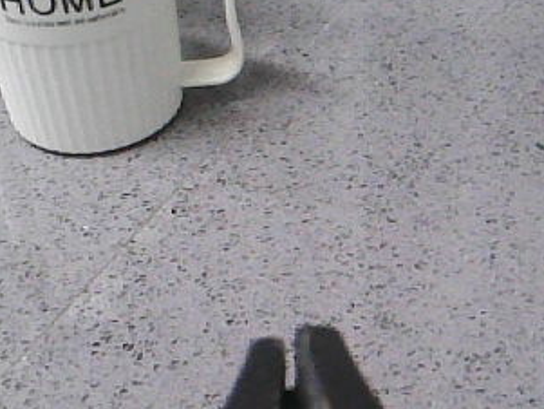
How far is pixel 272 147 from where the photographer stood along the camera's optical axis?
1.225ft

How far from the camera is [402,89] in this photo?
40.6cm

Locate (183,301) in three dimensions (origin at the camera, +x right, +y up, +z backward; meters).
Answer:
(-0.030, -0.033, -0.309)

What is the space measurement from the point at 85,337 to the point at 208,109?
13.3 centimetres

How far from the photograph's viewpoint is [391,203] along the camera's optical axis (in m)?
0.347

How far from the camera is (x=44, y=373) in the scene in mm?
287

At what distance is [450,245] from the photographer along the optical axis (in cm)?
33.0

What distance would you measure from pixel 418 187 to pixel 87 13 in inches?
5.67

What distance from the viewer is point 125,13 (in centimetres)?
32.7

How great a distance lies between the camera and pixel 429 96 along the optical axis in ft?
1.315

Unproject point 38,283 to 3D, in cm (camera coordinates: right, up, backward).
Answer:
(-8.2, -2.7, -31.5)

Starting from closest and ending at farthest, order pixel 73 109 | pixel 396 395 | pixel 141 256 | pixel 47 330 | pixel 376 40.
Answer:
pixel 396 395
pixel 47 330
pixel 141 256
pixel 73 109
pixel 376 40

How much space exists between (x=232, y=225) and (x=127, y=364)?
72 mm

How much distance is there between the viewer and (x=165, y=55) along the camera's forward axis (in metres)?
0.358

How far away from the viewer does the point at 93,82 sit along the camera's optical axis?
342 millimetres

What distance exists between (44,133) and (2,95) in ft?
0.081

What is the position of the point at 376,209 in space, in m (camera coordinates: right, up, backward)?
(0.041, -0.002, -0.344)

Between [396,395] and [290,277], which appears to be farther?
[290,277]

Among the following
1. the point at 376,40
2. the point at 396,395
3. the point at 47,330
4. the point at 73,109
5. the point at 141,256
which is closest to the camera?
the point at 396,395

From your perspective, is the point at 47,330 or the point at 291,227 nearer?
the point at 47,330

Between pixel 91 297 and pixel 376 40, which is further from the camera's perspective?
pixel 376 40

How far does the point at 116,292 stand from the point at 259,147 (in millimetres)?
95

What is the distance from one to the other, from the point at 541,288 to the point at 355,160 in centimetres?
9.3
